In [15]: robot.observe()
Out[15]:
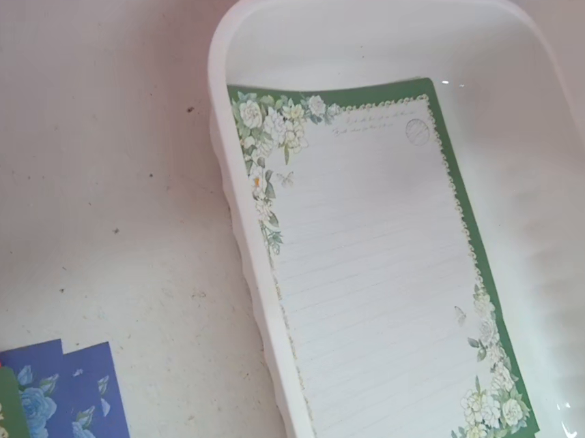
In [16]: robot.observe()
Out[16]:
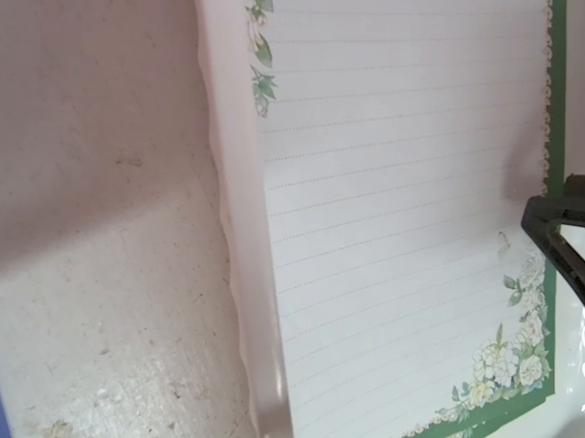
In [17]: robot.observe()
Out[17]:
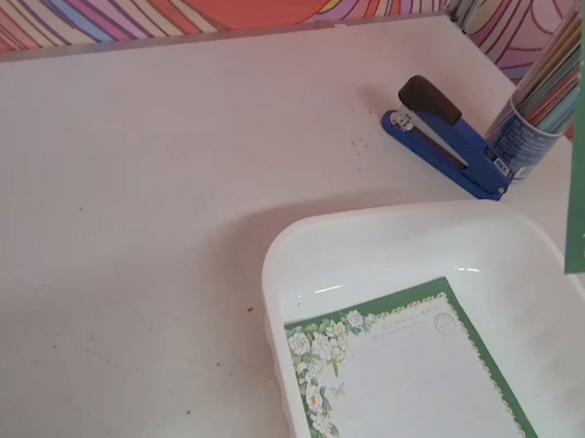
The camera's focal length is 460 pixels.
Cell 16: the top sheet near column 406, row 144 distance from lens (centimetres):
19
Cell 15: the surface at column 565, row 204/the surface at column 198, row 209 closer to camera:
surface at column 198, row 209
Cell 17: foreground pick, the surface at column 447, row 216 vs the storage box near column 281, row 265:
storage box near column 281, row 265
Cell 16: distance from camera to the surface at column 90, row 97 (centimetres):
14
